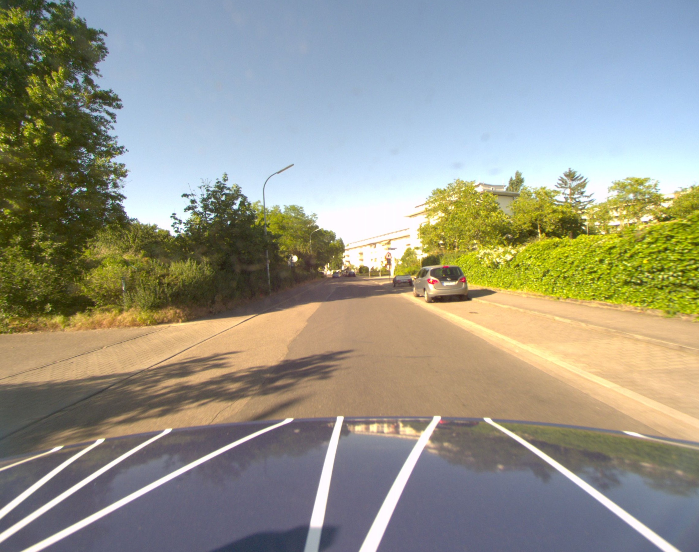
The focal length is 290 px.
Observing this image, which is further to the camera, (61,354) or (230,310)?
(230,310)

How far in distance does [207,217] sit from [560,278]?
14.6m

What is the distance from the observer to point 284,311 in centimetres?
1281

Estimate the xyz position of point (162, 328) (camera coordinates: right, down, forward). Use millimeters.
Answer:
(-6256, 1751, 9329)

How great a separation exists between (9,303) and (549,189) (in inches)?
2409

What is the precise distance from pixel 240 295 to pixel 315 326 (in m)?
7.74

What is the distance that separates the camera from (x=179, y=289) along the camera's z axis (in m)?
11.0

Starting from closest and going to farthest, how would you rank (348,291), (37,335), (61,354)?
1. (61,354)
2. (37,335)
3. (348,291)

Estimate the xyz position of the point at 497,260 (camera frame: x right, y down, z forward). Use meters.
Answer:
(7.14, -0.74, 14.20)

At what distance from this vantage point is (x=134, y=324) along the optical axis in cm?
917

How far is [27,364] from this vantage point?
5863 mm

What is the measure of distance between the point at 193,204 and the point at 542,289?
14949 mm

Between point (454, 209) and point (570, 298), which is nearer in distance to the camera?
point (570, 298)

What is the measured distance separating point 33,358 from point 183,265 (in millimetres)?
6742

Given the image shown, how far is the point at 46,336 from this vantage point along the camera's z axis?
870 centimetres

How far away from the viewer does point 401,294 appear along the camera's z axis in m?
17.2

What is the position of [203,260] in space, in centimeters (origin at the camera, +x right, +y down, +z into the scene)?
(-642, -67, 1230)

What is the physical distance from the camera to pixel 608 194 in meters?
50.1

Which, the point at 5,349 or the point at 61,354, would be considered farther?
the point at 5,349

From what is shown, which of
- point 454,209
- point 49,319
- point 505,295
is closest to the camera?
point 49,319

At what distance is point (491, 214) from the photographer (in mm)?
37043

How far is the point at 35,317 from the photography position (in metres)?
9.52

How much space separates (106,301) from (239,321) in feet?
14.1
